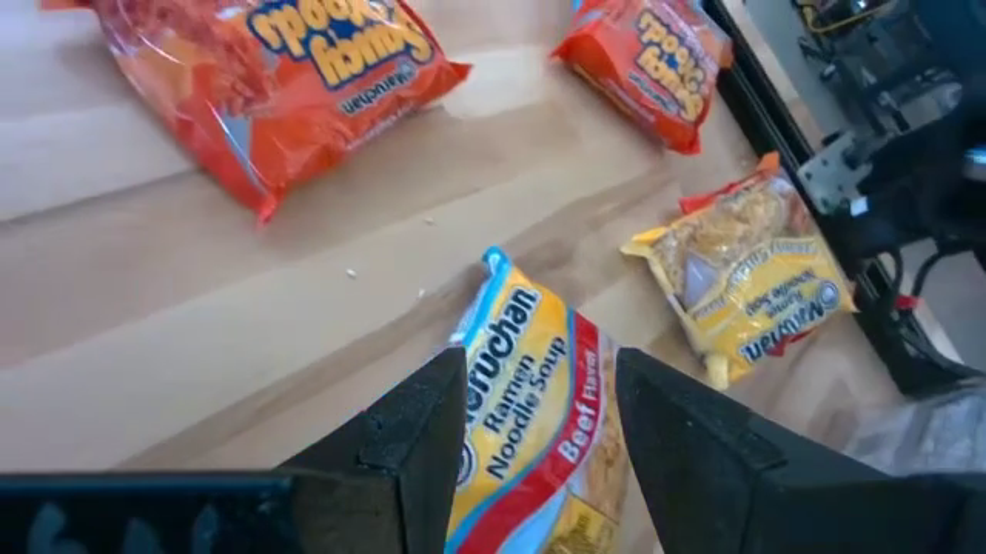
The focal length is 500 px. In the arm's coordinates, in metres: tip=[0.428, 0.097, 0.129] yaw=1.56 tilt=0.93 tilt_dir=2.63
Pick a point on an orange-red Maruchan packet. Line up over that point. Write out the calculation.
Orange-red Maruchan packet: at (275, 79)
Where the gripper would land: (356, 437)
Error right in the image ≈ -0.063 m
Error up in the image ≈ 0.134 m
Image right, in the arm's axes = (cos(yaw), sin(yaw)) = (cos(1.56), sin(1.56)) = (0.011, 1.000)
Image up, in the arm's axes = (-sin(yaw), cos(yaw)) = (-1.000, 0.011)
Move = error right · image right + error up · image up = -0.063 · (0.011, 1.000) + 0.134 · (-1.000, 0.011) = (-0.135, -0.062) m
Goal = tip + move = (0.428, 0.097) + (-0.135, -0.062) = (0.293, 0.035) m
Length of the move = √((-0.135)² + (-0.062)²) = 0.149 m
Lined up already (within 0.02 m)? 0.149 ≥ 0.02, so no
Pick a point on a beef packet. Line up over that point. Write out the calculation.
Beef packet: at (546, 462)
Where the gripper would land: (356, 437)
Error right in the image ≈ 0.071 m
Error up in the image ≈ -0.009 m
Image right, in the arm's axes = (cos(yaw), sin(yaw)) = (cos(1.56), sin(1.56)) = (0.011, 1.000)
Image up, in the arm's axes = (-sin(yaw), cos(yaw)) = (-1.000, 0.011)
Move = error right · image right + error up · image up = 0.071 · (0.011, 1.000) + (-0.009) · (-1.000, 0.011) = (0.010, 0.071) m
Goal = tip + move = (0.428, 0.097) + (0.010, 0.071) = (0.438, 0.168) m
Length of the move = √(0.010² + 0.071²) = 0.072 m
Lined up already (within 0.02 m)? 0.072 ≥ 0.02, so no
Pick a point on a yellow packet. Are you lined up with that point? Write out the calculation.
Yellow packet: at (744, 268)
Where the gripper would land: (356, 437)
Error right in the image ≈ 0.223 m
Error up in the image ≈ 0.114 m
Image right, in the arm's axes = (cos(yaw), sin(yaw)) = (cos(1.56), sin(1.56)) = (0.011, 1.000)
Image up, in the arm's axes = (-sin(yaw), cos(yaw)) = (-1.000, 0.011)
Move = error right · image right + error up · image up = 0.223 · (0.011, 1.000) + 0.114 · (-1.000, 0.011) = (-0.112, 0.224) m
Goal = tip + move = (0.428, 0.097) + (-0.112, 0.224) = (0.316, 0.321) m
Length of the move = √((-0.112)² + 0.224²) = 0.250 m
Lined up (within 0.02 m)? 0.250 ≥ 0.02, so no
